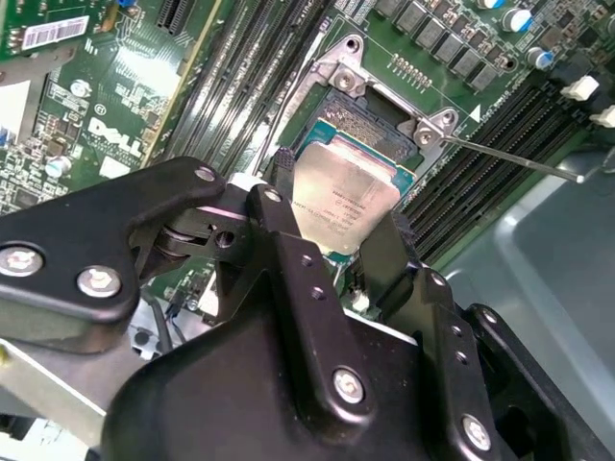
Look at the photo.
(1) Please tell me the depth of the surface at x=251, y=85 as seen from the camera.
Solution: 16.8 cm
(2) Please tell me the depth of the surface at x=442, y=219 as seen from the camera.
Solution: 20.6 cm
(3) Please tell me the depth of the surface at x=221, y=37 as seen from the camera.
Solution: 15.7 cm
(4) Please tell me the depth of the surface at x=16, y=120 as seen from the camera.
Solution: 17.5 cm
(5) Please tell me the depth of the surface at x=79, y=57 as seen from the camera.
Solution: 16.5 cm
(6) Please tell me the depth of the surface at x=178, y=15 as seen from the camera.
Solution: 14.7 cm
